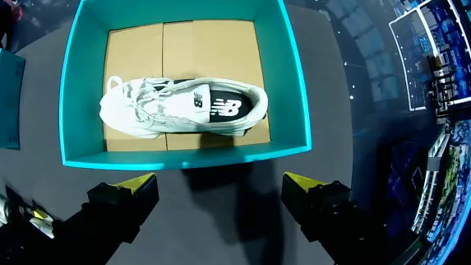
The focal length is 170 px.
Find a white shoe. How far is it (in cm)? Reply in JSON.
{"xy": [183, 107], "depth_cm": 24.0}
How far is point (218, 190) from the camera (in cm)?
33.6
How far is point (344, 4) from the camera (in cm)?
128.6
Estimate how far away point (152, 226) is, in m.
0.310
